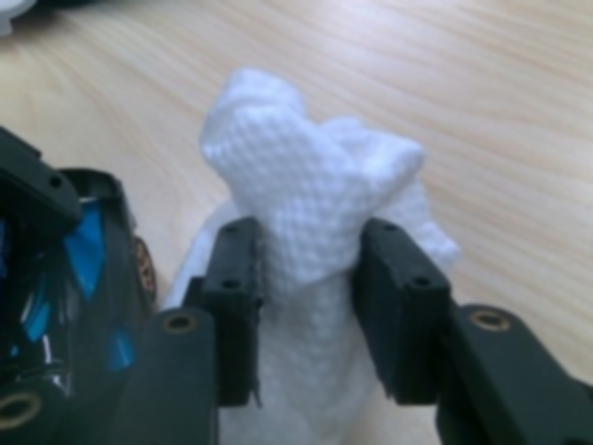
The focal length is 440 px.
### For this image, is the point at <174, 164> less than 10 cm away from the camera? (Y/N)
N

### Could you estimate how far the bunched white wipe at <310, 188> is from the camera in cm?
9.1

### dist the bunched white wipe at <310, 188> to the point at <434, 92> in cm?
12.4

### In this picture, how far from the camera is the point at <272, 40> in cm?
21.2

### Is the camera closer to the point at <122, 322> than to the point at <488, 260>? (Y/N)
Y

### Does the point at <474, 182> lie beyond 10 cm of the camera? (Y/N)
Y

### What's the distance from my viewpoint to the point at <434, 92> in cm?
19.0

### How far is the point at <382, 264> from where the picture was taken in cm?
8.0

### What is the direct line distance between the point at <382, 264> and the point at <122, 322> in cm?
7.0

